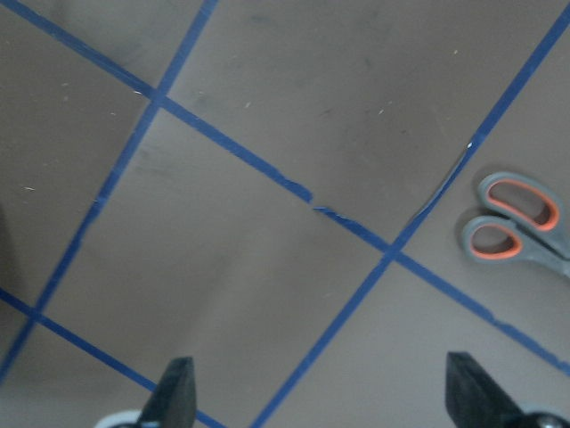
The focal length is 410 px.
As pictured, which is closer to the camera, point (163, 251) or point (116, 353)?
point (163, 251)

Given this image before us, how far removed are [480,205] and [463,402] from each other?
0.244 m

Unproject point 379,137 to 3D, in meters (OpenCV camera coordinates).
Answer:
(0.076, -0.063, 0.335)

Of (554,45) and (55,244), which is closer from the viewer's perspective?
(554,45)

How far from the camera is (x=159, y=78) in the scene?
337 mm

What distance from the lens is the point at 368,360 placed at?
37.7 centimetres

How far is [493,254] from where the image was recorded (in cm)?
34.7

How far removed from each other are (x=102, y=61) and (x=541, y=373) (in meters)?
0.464

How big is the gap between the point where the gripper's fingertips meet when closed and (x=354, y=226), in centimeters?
20.3

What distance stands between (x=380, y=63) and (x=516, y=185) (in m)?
0.147

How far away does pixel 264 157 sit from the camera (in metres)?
0.345

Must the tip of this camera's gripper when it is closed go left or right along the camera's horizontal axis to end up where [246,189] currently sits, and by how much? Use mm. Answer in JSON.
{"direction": "left", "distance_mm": 46}

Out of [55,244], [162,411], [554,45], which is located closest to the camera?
[162,411]

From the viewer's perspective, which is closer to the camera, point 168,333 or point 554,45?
point 554,45

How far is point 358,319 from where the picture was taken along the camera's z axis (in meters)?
0.369

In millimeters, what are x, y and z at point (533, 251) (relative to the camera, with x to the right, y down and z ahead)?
(203, 30, 338)

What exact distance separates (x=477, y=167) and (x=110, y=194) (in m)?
0.310

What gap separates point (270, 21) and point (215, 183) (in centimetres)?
13.6

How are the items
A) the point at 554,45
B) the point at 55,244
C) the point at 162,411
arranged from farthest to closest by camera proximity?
the point at 55,244 → the point at 554,45 → the point at 162,411

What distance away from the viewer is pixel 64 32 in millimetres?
334

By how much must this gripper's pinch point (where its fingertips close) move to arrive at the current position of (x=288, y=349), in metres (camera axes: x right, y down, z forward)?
(-0.011, 0.065, 0.220)

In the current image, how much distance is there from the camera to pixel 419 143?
0.334 meters

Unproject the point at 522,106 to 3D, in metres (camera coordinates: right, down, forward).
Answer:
(0.185, -0.085, 0.323)

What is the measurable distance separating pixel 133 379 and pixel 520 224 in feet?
1.236

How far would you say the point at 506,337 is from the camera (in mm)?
363

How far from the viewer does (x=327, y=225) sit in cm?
35.3

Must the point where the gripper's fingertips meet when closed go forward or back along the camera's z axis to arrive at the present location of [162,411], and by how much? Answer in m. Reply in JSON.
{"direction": "back", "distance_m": 0.049}
